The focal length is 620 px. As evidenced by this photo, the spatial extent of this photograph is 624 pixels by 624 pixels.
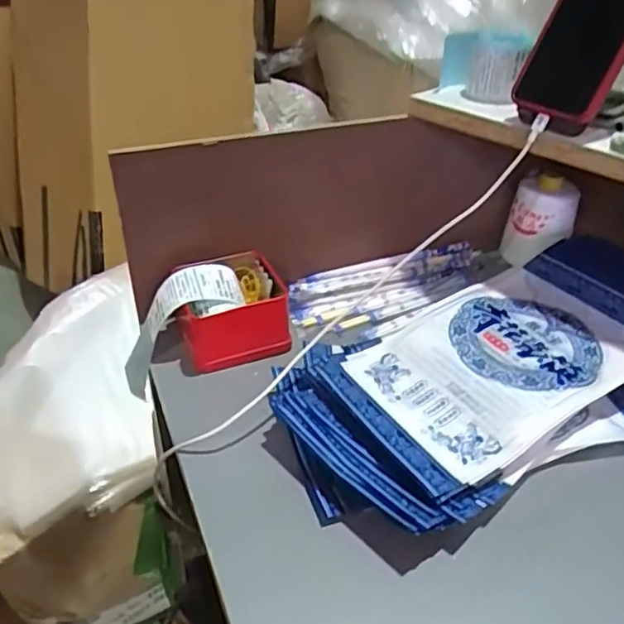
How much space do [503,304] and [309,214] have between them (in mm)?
223

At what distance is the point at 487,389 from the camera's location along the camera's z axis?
19.78 inches

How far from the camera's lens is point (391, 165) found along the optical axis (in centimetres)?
64.0

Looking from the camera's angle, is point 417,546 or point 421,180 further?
point 421,180

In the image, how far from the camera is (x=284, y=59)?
146.5 cm

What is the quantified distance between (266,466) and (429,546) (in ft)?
0.455

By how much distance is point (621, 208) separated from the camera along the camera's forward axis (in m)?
0.670

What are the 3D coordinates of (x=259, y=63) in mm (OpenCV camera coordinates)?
(-123, -581, 1444)

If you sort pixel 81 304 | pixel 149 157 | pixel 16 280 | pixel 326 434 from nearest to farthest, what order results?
pixel 326 434
pixel 149 157
pixel 81 304
pixel 16 280

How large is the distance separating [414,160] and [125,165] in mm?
286

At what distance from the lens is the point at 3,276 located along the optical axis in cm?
189.3

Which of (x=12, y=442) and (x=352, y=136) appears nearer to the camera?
(x=352, y=136)

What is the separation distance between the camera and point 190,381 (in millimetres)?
576

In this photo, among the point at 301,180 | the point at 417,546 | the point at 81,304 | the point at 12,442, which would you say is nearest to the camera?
the point at 417,546

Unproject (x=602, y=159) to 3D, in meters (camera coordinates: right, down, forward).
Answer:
(0.234, -0.123, 0.497)

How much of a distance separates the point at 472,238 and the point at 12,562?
0.668 m

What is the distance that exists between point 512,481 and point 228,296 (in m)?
0.300

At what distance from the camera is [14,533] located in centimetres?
74.4

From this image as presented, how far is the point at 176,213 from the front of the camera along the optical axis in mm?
627

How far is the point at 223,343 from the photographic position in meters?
0.575

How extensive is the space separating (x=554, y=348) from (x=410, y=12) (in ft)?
2.967

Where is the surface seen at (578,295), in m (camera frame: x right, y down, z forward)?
(0.251, -0.015, 0.582)
